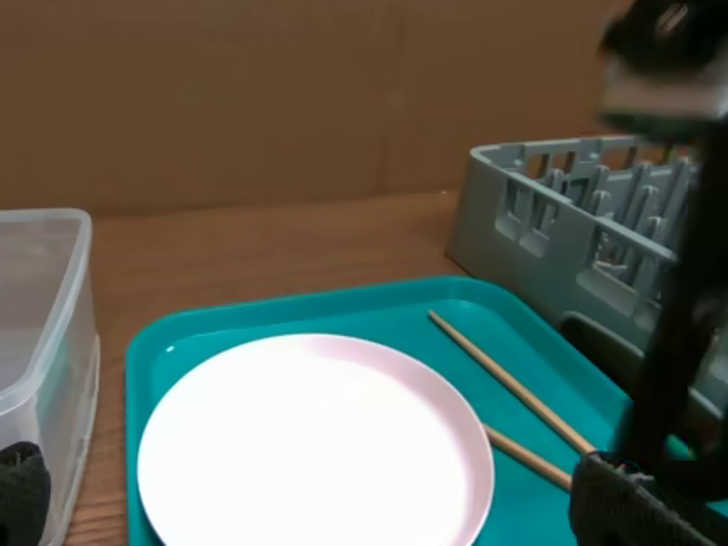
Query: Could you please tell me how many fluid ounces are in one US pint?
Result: 16 US fluid ounces
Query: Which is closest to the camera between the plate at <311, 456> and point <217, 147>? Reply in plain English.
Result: Pretty sure it's the plate at <311, 456>.
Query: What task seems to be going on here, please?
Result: It looks like tableware is being moved between a tray and a nearby rack or container.
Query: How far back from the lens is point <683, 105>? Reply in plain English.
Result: About 14.6 cm from the camera.
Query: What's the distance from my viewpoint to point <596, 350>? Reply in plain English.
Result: Approximately 40.2 cm.
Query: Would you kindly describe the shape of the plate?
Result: The plate is round.
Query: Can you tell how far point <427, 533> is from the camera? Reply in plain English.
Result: 26.7 cm from the camera.
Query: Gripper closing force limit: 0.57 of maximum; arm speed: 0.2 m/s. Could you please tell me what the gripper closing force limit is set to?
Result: 0.57 of maximum
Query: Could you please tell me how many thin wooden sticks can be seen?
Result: Two thin wooden sticks can be seen.
